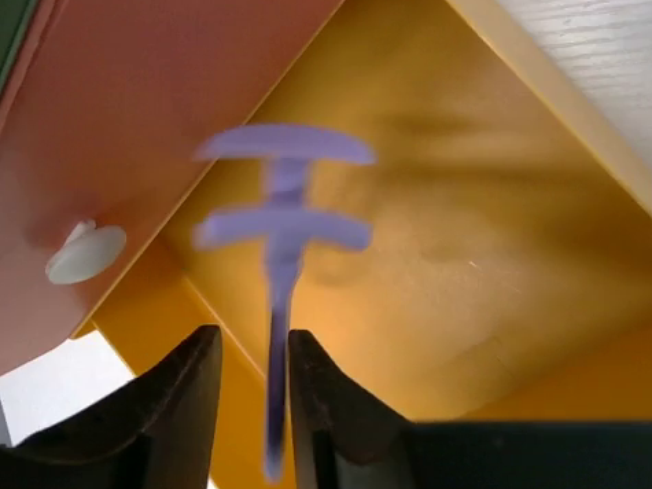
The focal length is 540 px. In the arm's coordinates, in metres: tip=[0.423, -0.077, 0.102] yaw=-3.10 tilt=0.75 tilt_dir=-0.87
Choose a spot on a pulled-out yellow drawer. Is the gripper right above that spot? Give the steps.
Pulled-out yellow drawer: at (531, 282)
Going straight down, the gripper lands at: (361, 263)
Gap right in the picture ≈ 0.063 m
Gap up in the picture ≈ 0.004 m
Picture right, in the arm's axes = (cos(yaw), sin(yaw)) = (cos(-3.10), sin(-3.10)) = (-0.999, -0.042)
Picture up, in the arm's axes = (-sin(yaw), cos(yaw)) = (0.042, -0.999)
Move = gap right × picture right + gap up × picture up = 0.063 × (-0.999, -0.042) + 0.004 × (0.042, -0.999) = (-0.063, -0.007) m
New position = tip + move = (0.423, -0.077) + (-0.063, -0.007) = (0.360, -0.084) m
Length of the move = √((-0.063)² + (-0.007)²) = 0.063 m
Lined up (within 0.02 m)? 0.063 ≥ 0.02, so no
